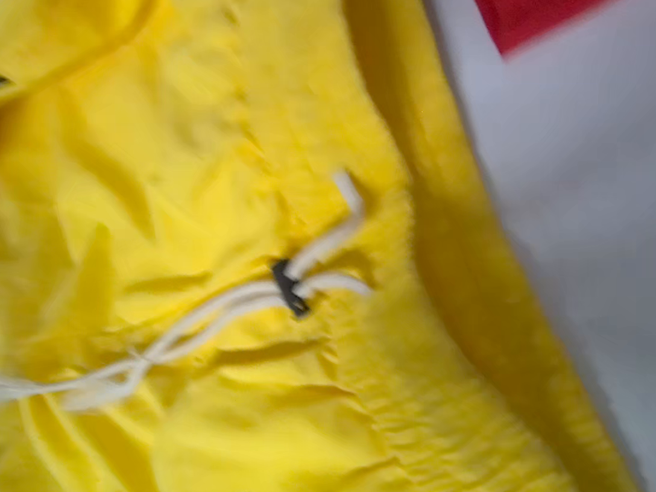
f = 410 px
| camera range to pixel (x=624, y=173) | 118 millimeters. |
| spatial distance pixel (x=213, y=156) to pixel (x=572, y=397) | 162 millimeters. |
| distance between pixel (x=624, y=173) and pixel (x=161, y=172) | 187 millimeters. |
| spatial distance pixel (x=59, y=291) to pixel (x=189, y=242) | 111 millimeters. |
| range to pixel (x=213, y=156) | 183 millimeters. |
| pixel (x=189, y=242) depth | 200 millimeters. |
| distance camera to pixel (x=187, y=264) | 203 millimeters. |
